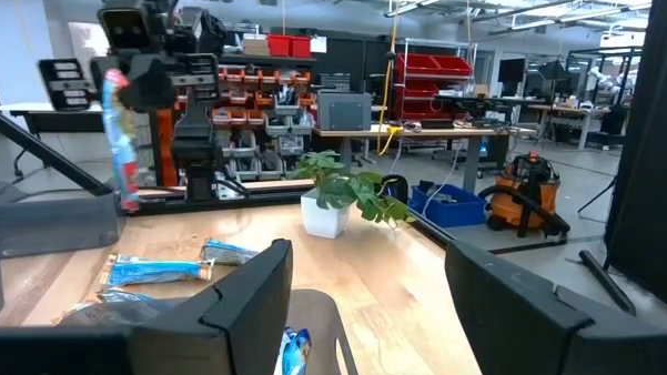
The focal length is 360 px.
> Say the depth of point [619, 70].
4929 mm
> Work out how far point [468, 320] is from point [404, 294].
361 mm
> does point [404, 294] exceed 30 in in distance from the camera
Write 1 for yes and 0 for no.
0
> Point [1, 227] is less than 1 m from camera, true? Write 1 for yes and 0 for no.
1
